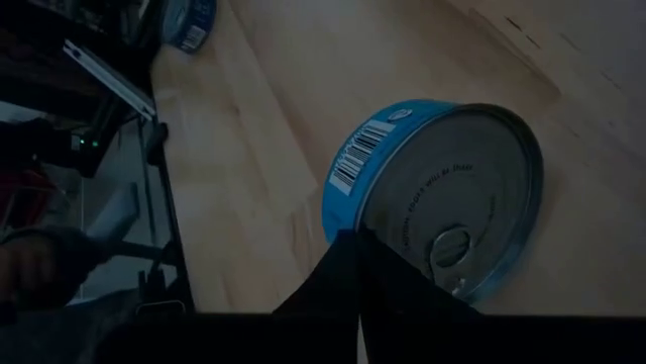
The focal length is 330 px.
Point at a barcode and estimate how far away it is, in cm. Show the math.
Pixel: (373, 131)
Opposite edges: (336, 186), (380, 121)
Apparent size = sqrt((380 - 336)^2 + (186 - 121)^2) = 78 px
True size: about 2.8 cm
Depth = focal length * true size / apparent size = 330 * 2.8 / 78 = 11.8 cm
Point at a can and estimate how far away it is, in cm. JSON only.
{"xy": [434, 182], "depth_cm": 11.8}
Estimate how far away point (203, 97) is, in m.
0.390
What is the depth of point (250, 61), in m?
0.330
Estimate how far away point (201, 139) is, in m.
0.377
